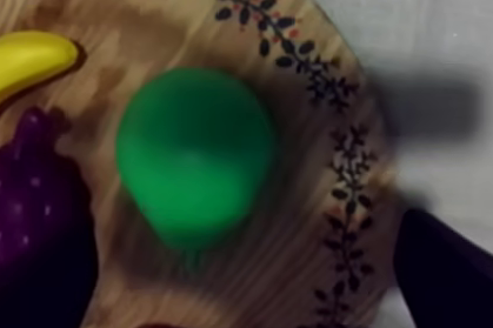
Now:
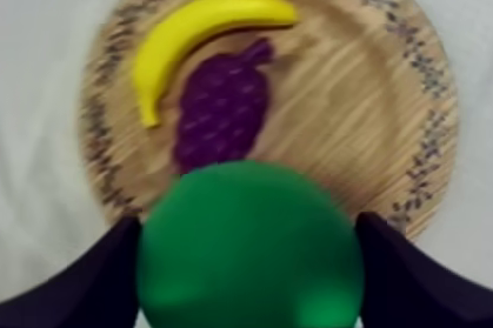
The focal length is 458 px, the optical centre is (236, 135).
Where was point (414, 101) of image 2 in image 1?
[303, 124]
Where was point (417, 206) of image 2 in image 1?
[353, 288]
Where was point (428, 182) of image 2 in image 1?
[362, 250]
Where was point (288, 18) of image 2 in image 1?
[63, 61]
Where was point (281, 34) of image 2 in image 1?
[72, 79]
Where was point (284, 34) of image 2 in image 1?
[75, 78]
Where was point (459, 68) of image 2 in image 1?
[371, 38]
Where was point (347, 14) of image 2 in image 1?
[152, 14]
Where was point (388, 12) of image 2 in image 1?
out of view
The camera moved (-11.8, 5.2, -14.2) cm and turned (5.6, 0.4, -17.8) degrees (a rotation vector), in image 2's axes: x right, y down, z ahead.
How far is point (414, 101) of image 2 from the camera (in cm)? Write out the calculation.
In image 1: (303, 124)
Lens distortion: too large to triangulate
Estimated depth ≈ 34.9 cm
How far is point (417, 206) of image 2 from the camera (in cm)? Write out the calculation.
In image 1: (353, 288)
Lens distortion: too large to triangulate
Estimated depth ≈ 34.7 cm
